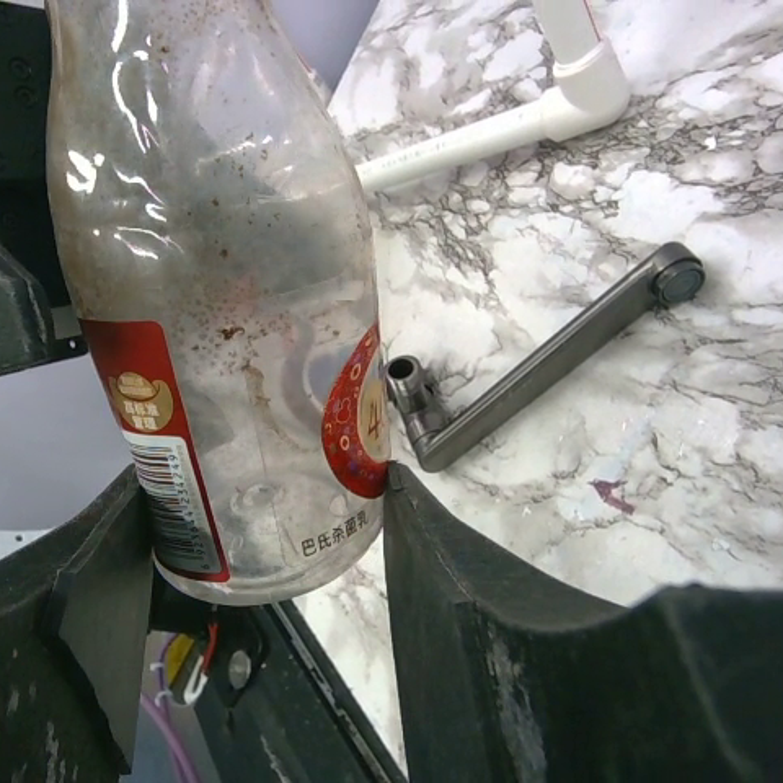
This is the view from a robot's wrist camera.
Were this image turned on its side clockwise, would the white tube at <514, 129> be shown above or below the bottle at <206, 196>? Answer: below
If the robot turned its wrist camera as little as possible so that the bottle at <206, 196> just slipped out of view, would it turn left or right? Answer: right
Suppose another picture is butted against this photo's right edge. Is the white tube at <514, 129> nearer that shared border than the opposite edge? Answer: yes
